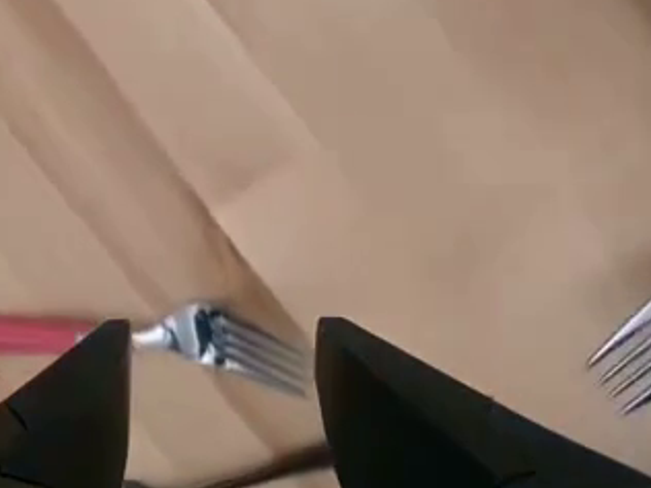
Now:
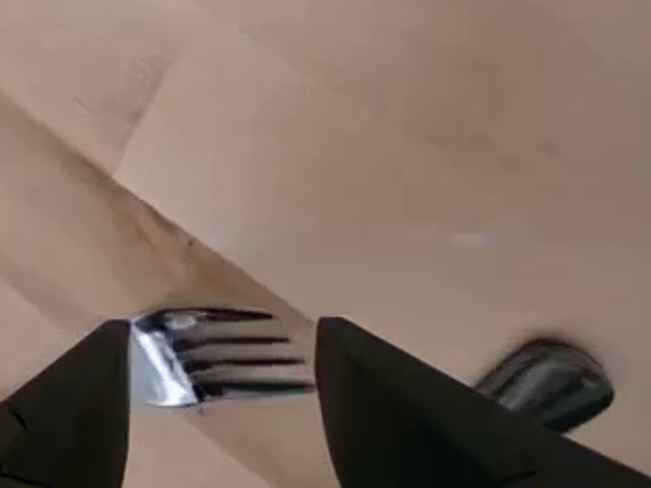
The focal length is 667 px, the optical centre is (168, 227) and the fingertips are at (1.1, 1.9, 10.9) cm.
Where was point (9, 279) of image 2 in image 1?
[107, 247]
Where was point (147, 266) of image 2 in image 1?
[213, 276]
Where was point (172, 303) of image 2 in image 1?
[222, 304]
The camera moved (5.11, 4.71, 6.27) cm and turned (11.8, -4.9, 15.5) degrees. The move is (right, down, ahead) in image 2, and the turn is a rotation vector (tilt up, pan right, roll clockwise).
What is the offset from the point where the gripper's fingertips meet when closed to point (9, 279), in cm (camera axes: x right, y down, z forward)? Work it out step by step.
Same point in image 1: (107, 247)
Lens distortion: small
Without the rotation = (107, 247) rotated by (-11.8, 4.9, -15.5) degrees = (189, 394)
Parallax in x = 189 − 9 = 180 px
Pixels from centre = 189 − 168 = 21 px
Depth = (focal length × move right − pixels from centre × move ahead) / parallax = (667 × 5.11 − 21 × 6.27) / 180 = (3408.37 − 131.67) / 180 = 3276.7 / 180 = 18.2 cm
Right of the camera = (x − centre x) × depth / focal length = (9 − 168) × 18.2 / 667 = -4.3 cm
Down from the camera = (y − centre y) × depth / focal length = (279 − 227) × 18.2 / 667 = 1.4 cm
Offset = (right, down, depth) − fingertips = (-4.3, 1.4, 18.2) − (1.1, 1.9, 10.9) = (-5.4, -0.5, 7.3) cm
Between the fingers? no
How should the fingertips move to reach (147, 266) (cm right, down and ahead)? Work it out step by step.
Same point in image 1: (213, 276)
Lens distortion: small
Without the rotation = (213, 276) rotated by (-11.8, 4.9, -15.5) degrees = (304, 395)
Parallax in x = 304 − 147 = 157 px
Pixels from centre = 304 − 168 = 136 px
Depth = (focal length × move right − pixels from centre × move ahead) / parallax = (667 × 5.11 − 136 × 6.27) / 157 = (3408.37 − 852.72) / 157 = 2555.65 / 157 = 16.3 cm
Right of the camera = (x − centre x) × depth / focal length = (147 − 168) × 16.3 / 667 = -0.5 cm
Down from the camera = (y − centre y) × depth / focal length = (266 − 227) × 16.3 / 667 = 1.0 cm
Offset = (right, down, depth) − fingertips = (-0.5, 1.0, 16.3) − (1.1, 1.9, 10.9) = (-1.6, -0.9, 5.4) cm
Between the fingers? no
